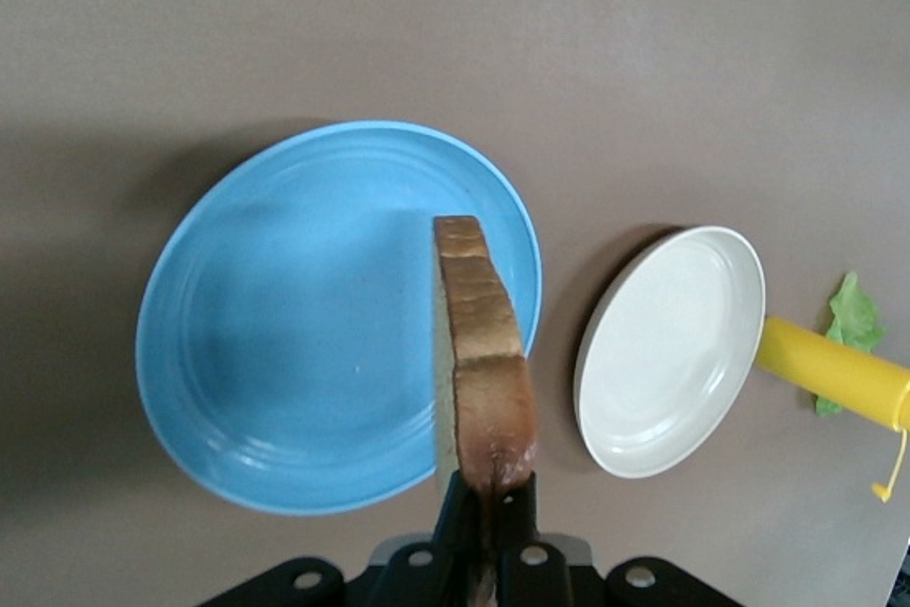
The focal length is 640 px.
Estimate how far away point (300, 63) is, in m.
0.283
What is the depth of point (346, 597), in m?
0.112
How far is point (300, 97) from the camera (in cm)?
28.7
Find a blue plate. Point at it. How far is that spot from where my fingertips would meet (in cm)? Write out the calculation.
Where the fingertips would meet: at (491, 508), depth: about 16.4 cm
Blue plate: at (283, 341), depth: about 30.7 cm
Forward = object depth - fingertip depth = 30.7 - 16.4 = 14.3 cm
Right of the fingertips: about -10.9 cm
Down from the fingertips: about -2.6 cm
Straight-line distance = sqrt(forward^2 + right^2 + down^2) = sqrt(14.3^2 + (-10.9)^2 + (-2.6)^2) = 18.2 cm
